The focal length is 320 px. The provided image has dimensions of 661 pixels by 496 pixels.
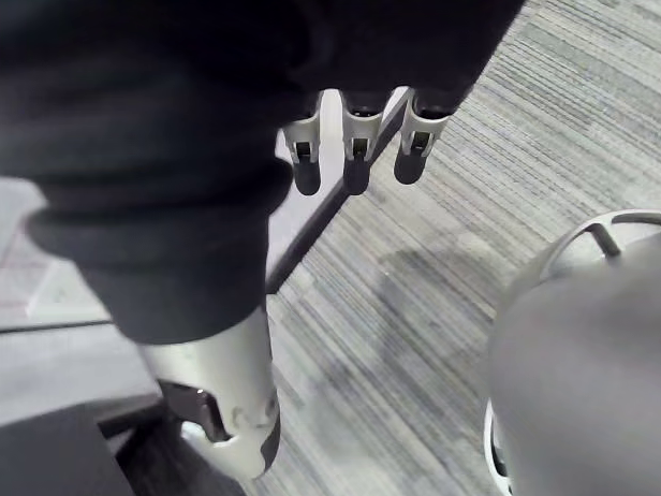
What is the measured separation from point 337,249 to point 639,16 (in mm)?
638

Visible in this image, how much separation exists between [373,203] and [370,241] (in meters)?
0.079

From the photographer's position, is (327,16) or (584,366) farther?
(584,366)

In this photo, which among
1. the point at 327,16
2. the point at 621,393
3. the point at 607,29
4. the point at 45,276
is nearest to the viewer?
the point at 327,16

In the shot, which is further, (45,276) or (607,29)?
(607,29)

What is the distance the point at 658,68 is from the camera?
0.505 metres

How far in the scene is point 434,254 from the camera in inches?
23.95

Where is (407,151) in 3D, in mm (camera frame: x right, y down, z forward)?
(35, -44, 150)

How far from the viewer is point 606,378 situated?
160mm

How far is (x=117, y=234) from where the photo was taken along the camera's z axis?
42mm

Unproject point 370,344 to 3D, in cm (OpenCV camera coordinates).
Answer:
(7.9, 19.0, 63.0)

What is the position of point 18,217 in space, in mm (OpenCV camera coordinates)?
(-272, -27, 275)

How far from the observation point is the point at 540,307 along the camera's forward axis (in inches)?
7.03

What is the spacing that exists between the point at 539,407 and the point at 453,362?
1.351ft

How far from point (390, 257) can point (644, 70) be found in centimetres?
49.7

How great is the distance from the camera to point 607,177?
51.7 cm

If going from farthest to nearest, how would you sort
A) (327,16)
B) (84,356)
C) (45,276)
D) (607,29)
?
1. (607,29)
2. (84,356)
3. (45,276)
4. (327,16)

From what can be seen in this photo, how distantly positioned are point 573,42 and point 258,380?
756 mm

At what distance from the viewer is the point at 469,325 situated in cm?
56.5

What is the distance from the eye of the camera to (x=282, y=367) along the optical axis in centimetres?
71.5

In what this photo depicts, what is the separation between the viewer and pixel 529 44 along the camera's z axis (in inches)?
23.39

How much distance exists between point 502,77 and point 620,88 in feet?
0.588

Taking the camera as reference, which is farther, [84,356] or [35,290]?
[84,356]
